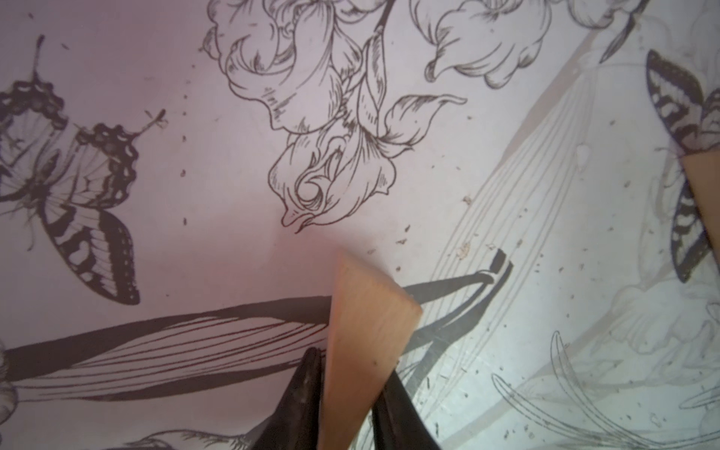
Tell me the distance from the viewpoint to point (618, 87). Report lengths in centimetres. Format: JSON

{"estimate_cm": 10.6}

What's the length of the vector from point (507, 267) to point (210, 401)? Report lengths in centimetres. Format: JSON

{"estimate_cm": 12.5}

In this picture, how far from the camera is point (557, 203)? Report lengths in centimetres. Format: JSON

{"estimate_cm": 10.4}

I want to know how far point (544, 18) is from the camera. Report lengths in centimetres. Format: JSON

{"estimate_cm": 10.4}

How far does point (516, 67) lie from the point of view of this shot? Report lengths in centimetres. Format: JSON

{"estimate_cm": 10.3}

Point (210, 401) is how far from the camera? Report lengths in centimetres. Format: JSON

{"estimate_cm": 9.4}

Point (631, 426) — depth? Report lengths in centimetres. Format: JSON

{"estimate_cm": 10.7}

